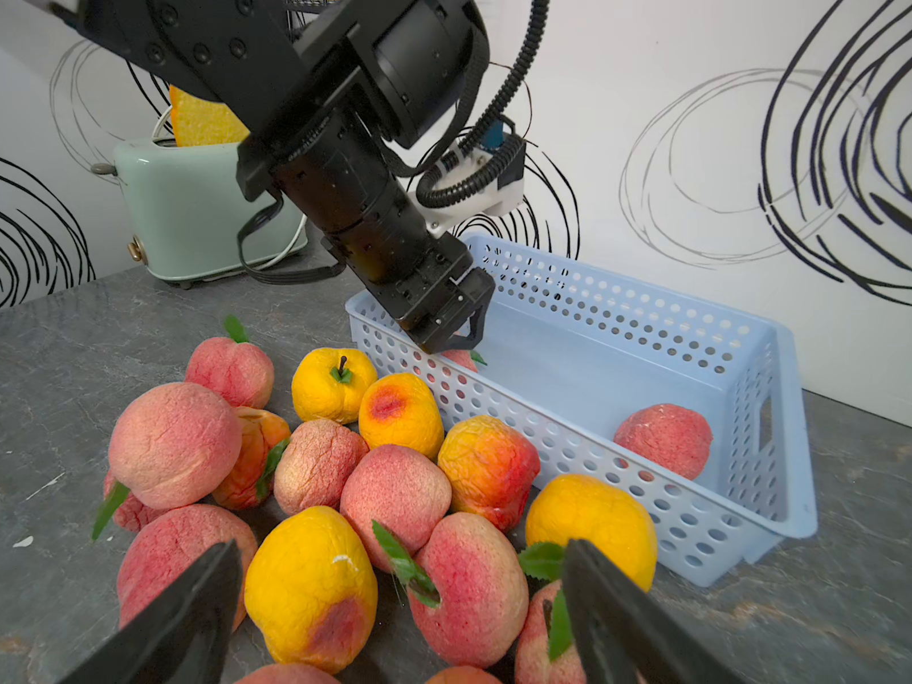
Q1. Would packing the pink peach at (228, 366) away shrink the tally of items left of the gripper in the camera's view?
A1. yes

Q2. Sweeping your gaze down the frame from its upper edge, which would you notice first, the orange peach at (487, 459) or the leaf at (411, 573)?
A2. the orange peach

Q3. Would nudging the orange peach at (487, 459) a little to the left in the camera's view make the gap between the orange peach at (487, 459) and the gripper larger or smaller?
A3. smaller

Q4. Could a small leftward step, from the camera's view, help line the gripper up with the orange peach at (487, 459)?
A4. no

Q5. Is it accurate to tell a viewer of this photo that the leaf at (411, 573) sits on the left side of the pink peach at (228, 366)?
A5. no

